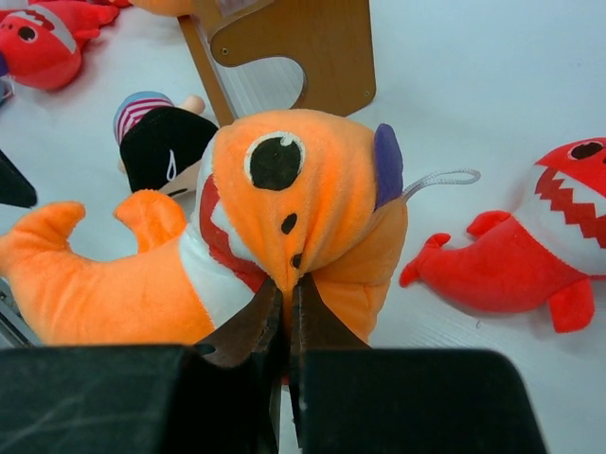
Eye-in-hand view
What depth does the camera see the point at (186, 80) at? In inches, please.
It's about 21.7 in away.
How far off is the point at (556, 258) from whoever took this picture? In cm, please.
The camera is 27.5 cm from the point at (556, 258).
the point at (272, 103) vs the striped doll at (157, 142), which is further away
It's the point at (272, 103).
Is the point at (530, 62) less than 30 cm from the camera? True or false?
False.
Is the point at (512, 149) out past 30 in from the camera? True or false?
False.
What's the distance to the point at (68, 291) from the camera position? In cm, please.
Around 16.4 cm.
